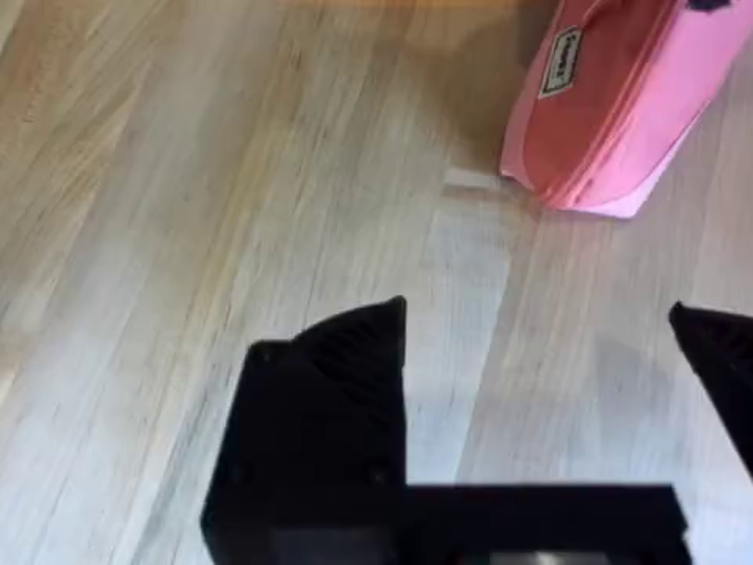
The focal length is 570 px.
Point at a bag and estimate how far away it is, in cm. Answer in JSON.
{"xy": [628, 69], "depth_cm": 23.1}
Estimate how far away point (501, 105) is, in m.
0.319
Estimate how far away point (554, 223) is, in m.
0.303
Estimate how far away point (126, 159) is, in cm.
32.0
